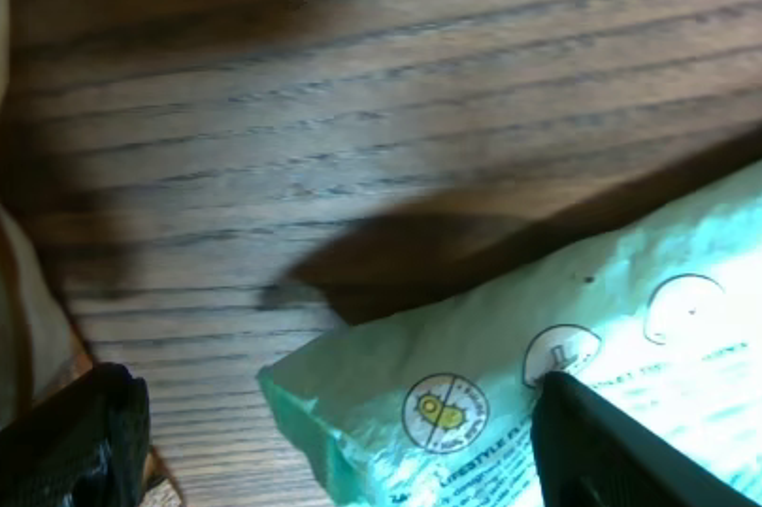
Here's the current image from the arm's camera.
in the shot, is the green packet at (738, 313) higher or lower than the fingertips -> The green packet at (738, 313) is higher in the shot.
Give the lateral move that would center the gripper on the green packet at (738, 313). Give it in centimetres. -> My estimate is 6.5 centimetres to the right.
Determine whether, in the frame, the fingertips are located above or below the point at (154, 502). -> In the frame, the fingertips are above the point at (154, 502).
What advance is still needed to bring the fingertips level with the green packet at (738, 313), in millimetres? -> That'd be 7 millimetres.
